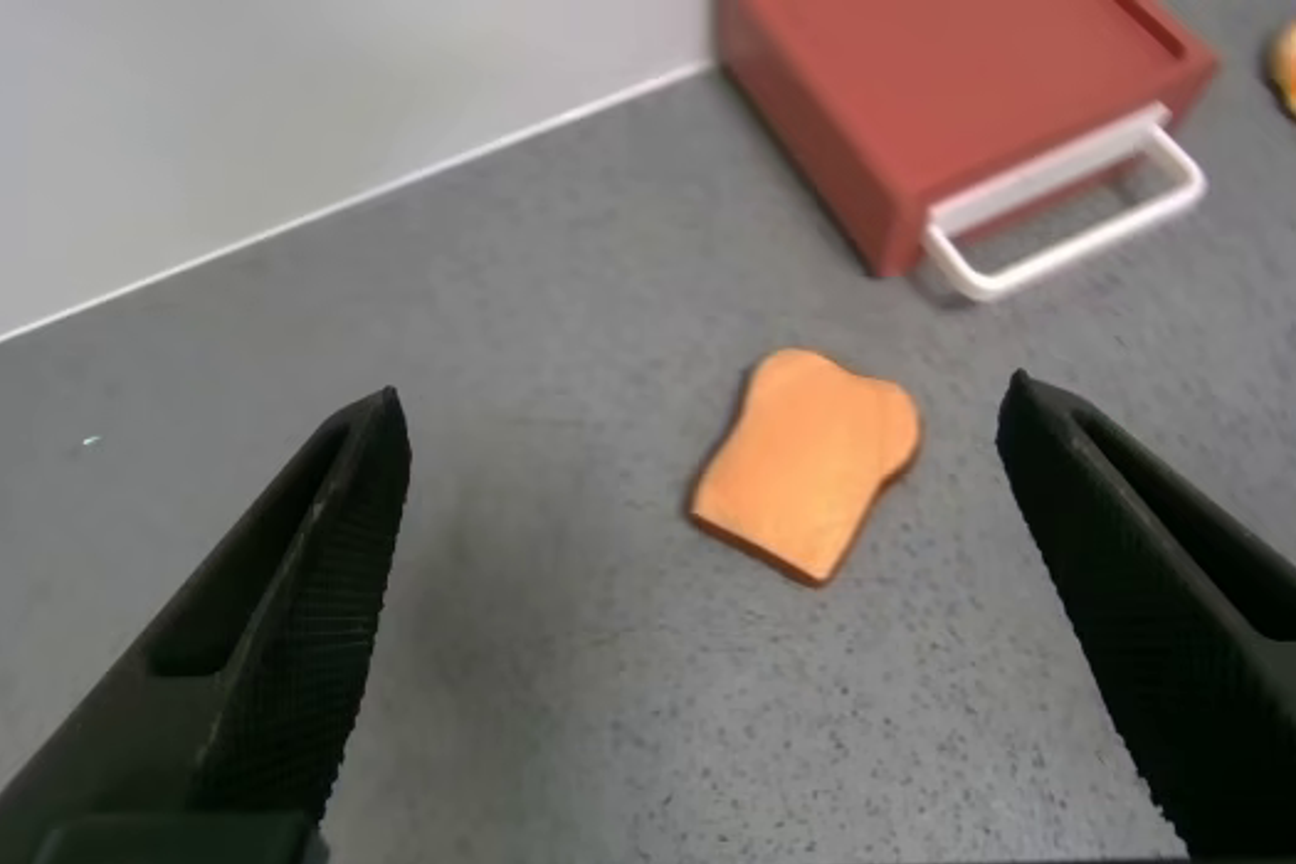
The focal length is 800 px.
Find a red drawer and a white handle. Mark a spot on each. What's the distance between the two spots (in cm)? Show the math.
Red drawer: pixel (919, 97), depth ≈ 43.8 cm
White handle: pixel (1134, 137), depth ≈ 44.2 cm
Offset in the image plane ≈ 12.3 cm
Depth offset = 44.2 − 43.8 = 0.4 cm
Distance = √(offset in the image plane² + depth offset²) = √(12.3² + 0.4²) = 12.3 cm
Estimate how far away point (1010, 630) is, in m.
0.390
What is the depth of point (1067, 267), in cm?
46.7
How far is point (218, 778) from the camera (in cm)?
6.7
